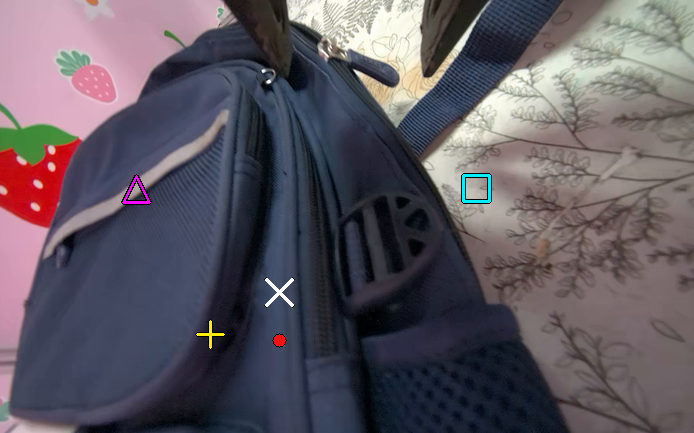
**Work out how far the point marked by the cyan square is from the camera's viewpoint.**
Roughly 4.1 inches.

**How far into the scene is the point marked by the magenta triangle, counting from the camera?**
Roughly 5.0 inches.

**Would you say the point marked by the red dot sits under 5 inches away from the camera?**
Yes.

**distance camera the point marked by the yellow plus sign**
Roughly 2.9 inches.

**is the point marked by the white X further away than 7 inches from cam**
No.

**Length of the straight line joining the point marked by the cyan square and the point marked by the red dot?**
Roughly 3.5 inches.

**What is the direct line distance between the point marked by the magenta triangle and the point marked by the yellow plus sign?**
Roughly 3.7 inches.

